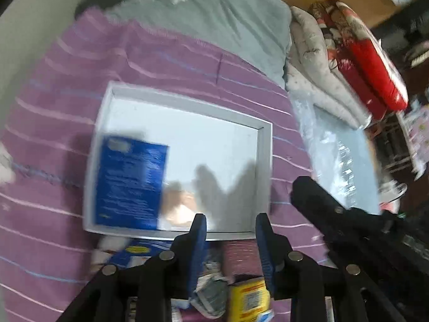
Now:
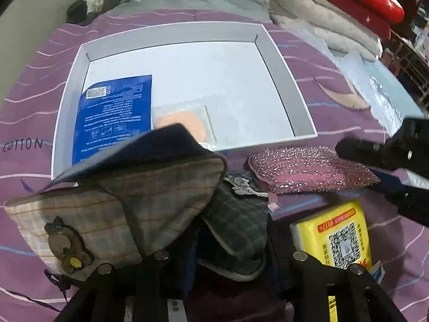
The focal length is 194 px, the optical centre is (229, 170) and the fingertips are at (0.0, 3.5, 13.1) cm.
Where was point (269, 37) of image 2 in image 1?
[270, 135]
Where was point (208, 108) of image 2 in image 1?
[204, 192]
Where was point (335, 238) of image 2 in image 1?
[249, 295]
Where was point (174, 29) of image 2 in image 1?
[201, 105]
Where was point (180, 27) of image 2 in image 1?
[207, 105]
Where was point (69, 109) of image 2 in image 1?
[95, 160]
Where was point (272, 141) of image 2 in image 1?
[238, 236]
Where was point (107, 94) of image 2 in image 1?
[128, 151]
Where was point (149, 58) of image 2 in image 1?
[171, 123]
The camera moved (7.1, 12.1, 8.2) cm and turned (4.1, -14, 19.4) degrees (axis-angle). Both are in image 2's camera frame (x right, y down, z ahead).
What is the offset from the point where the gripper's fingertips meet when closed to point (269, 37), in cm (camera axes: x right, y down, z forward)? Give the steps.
In image 1: (270, 135)
Lens distortion: too large to triangulate
Depth by eye: about 21.5 cm
Right of the camera: about 5.4 cm
Down from the camera: about -18.1 cm
From the fingertips = (right, down, depth) - fingertips = (5.4, -18.1, 21.5) - (0.0, 3.5, 13.1) = (5.4, -21.6, 8.4) cm
Between the fingers? no
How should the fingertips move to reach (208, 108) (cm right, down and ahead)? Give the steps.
In image 1: (204, 192)
Lens distortion: small
With the camera's turn undone = (204, 192) rotated by (-4.1, 14, -19.4) degrees = (262, 205)
Disparity in y = 205 - 108 = 97 px
Pixels from centre = 205 - 170 = 35 px
Depth = (focal length * move down - pixels from centre * move ahead) / disparity = (194 * 12.1 - 35 * 8.2) / 97 = (2347.4 - 287) / 97 = 2060.4 / 97 = 21.2 cm
Right of the camera: about -2.4 cm
Down from the camera: about -7.1 cm
From the fingertips = (right, down, depth) - fingertips = (-2.4, -7.1, 21.2) - (0.0, 3.5, 13.1) = (-2.4, -10.6, 8.1) cm
Between the fingers? no
